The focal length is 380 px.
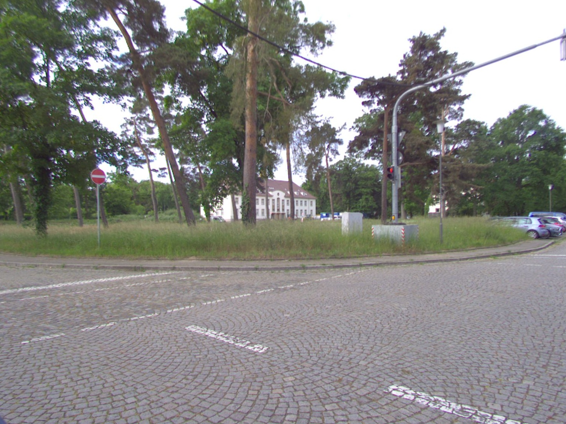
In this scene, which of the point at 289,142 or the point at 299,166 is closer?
the point at 299,166

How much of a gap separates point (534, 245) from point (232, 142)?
16.6 meters

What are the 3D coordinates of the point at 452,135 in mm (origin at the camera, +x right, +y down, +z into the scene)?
(31209, -13762, 70191)

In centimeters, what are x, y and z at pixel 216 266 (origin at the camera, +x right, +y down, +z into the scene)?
(-210, 168, 1183)

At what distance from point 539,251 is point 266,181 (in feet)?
59.1

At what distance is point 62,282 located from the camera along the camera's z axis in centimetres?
934

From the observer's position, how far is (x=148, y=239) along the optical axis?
560 inches

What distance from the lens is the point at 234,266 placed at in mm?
11827

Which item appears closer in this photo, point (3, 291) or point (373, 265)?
point (3, 291)

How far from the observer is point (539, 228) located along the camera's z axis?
946 inches

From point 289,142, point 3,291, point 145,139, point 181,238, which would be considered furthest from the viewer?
point 145,139

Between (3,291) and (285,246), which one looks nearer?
(3,291)

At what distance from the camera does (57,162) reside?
58.9 ft

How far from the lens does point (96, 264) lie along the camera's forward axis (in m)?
12.6

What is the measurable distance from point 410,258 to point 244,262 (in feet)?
19.8

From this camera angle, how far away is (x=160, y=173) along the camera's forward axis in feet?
199

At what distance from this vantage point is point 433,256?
1447cm

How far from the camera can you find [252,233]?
1442 cm

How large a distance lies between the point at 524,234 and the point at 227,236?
1816cm

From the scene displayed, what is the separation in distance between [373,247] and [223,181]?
14043 millimetres

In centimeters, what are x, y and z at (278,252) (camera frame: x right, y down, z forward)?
(-17, 142, 1362)

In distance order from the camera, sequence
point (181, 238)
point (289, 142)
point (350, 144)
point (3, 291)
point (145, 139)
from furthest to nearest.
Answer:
1. point (145, 139)
2. point (350, 144)
3. point (289, 142)
4. point (181, 238)
5. point (3, 291)

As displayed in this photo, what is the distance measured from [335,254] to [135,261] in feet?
23.4
